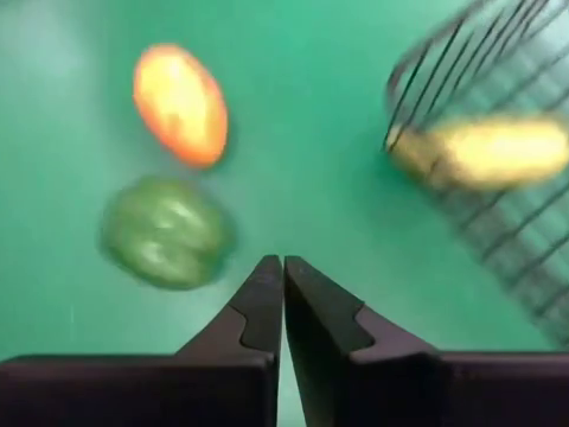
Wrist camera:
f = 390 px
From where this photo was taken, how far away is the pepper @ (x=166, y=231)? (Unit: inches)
Around 11 inches.
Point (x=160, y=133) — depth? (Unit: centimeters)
Roughly 28 centimeters from the viewpoint.
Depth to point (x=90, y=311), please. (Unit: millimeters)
The depth is 308 millimeters.
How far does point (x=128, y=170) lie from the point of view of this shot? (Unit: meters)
0.32 meters.
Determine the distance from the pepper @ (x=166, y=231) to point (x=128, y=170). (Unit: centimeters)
Roughly 8 centimeters.
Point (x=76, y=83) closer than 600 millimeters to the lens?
yes
